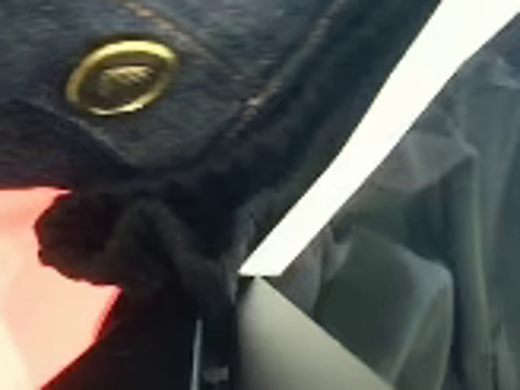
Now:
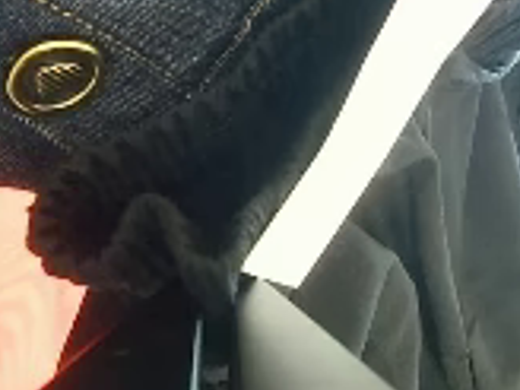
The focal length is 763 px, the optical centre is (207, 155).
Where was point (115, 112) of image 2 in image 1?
[177, 116]
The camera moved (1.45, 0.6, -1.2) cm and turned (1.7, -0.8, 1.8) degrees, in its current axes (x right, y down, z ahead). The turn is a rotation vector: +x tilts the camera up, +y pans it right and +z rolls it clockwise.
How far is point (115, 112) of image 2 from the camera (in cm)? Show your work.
Same point in image 1: (177, 116)
Lens distortion: small
With the camera's turn undone = (177, 116) rotated by (-1.7, 0.8, -1.8) degrees = (187, 139)
Parallax in x = 187 - 115 = 72 px
Pixels from centre = 187 - 207 = -20 px
Depth = (focal length * move right - pixels from centre * move ahead) / parallax = (763 * 1.45 - (-20) * (-1.2)) / 72 = (1106.35 - 24) / 72 = 1082.35 / 72 = 15.0 cm
